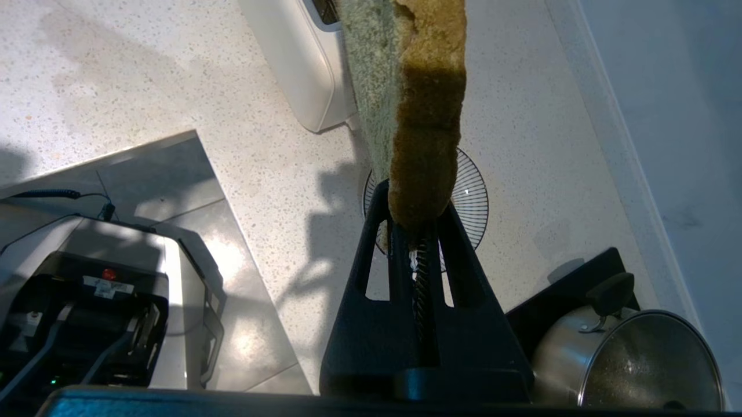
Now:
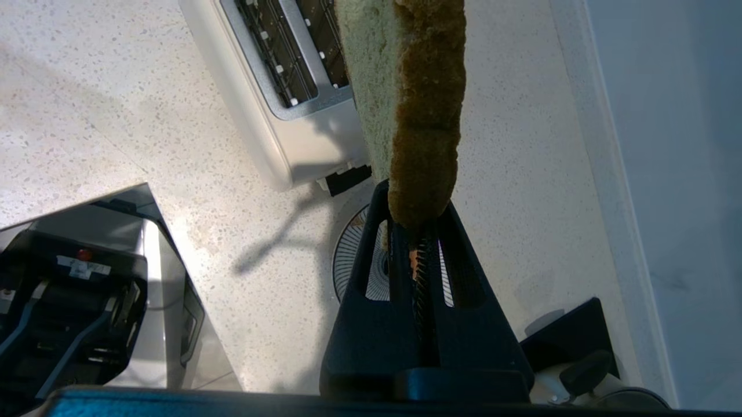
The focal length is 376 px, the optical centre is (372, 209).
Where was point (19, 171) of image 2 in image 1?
[89, 117]
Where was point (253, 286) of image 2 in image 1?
[290, 227]
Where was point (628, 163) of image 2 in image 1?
[624, 112]
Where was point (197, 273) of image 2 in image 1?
[240, 211]
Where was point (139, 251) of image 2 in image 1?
[160, 269]
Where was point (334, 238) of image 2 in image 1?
[362, 184]
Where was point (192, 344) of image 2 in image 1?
[211, 363]
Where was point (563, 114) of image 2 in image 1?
[557, 76]
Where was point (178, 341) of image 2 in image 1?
[198, 363]
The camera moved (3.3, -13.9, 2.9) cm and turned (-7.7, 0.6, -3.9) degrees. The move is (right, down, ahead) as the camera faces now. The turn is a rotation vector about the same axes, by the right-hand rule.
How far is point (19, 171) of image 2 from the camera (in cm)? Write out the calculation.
Match in image 1: (89, 117)
Lens distortion: small
With the camera's turn undone = (89, 117) rotated by (7.7, -0.6, 3.9) degrees = (78, 40)
Parallax in y = 40 - 171 = -131 px
Pixels from centre = 40 - 209 = -169 px
Depth = (focal length × move down - pixels from centre × move ahead) / parallax = (376 × (-13.9) - (-169) × 2.9) / (-131) = (-5226.4 - (-490.1)) / (-131) = -4736.3 / (-131) = 36.2 cm
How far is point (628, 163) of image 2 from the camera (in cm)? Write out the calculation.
Match in image 1: (624, 112)
Lens distortion: small
With the camera's turn undone = (624, 112) rotated by (7.7, -0.6, 3.9) degrees = (637, 75)
Parallax in y = 75 - 163 = -88 px
Pixels from centre = 75 - 209 = -134 px
Depth = (focal length × move down - pixels from centre × move ahead) / parallax = (376 × (-13.9) - (-134) × 2.9) / (-88) = (-5226.4 - (-388.6)) / (-88) = -4837.8 / (-88) = 55.0 cm
